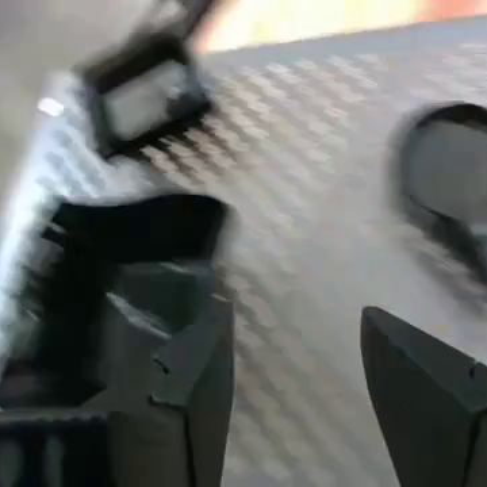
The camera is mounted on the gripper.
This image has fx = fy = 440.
### Direction check: does moving the black square plate @ 130,257 to the teardrop plate @ 463,190 mean going left or right in the image?
Right.

### Can you tell me whether moving the gripper 4.8 cm forward would leave its fingertips short of the black square plate @ 130,257?
Yep.

### Would the fingertips move past the teardrop plate @ 463,190 with the gripper advancing 4 cm?
Nope.

